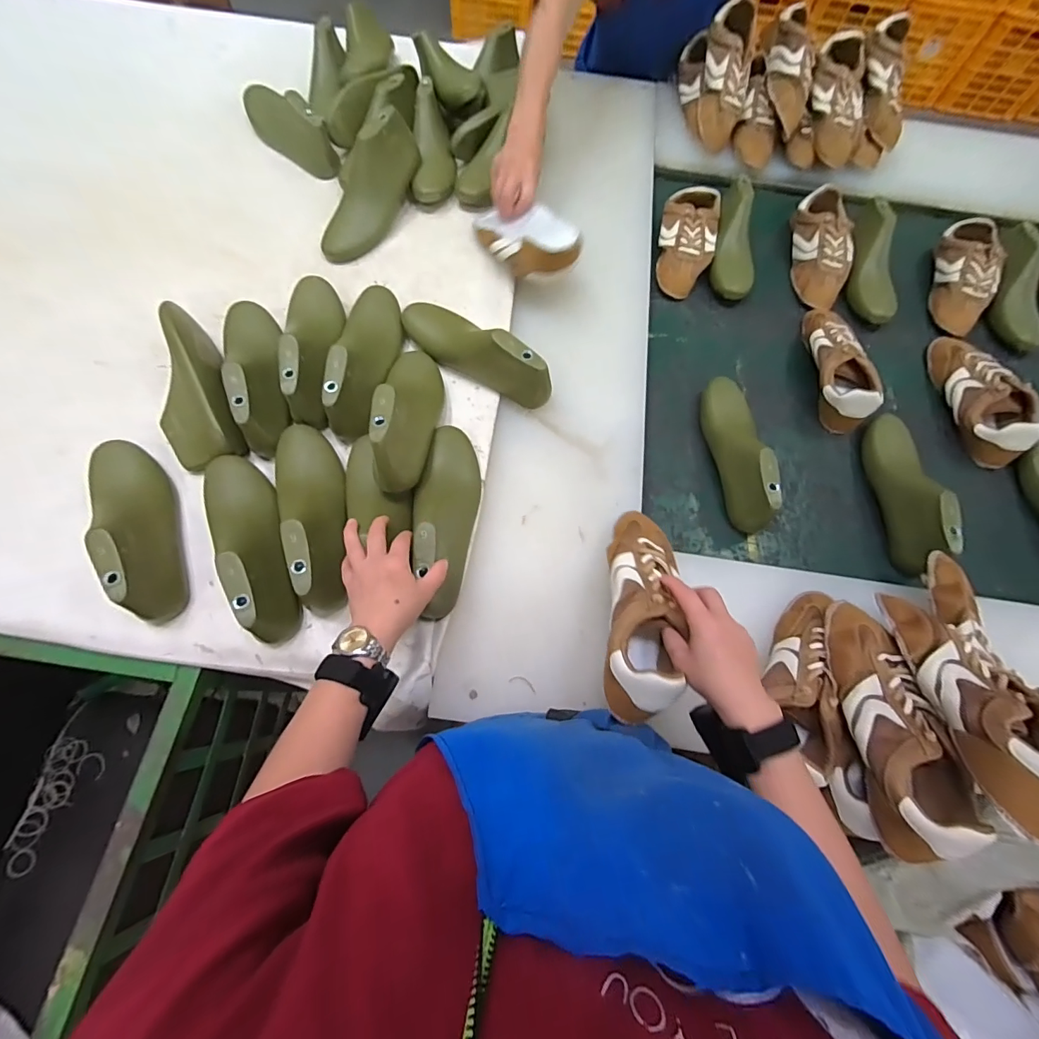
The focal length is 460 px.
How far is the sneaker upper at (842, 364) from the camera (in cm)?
77.9
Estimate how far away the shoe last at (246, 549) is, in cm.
55.0
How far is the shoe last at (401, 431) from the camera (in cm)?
61.5
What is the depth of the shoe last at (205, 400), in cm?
63.2
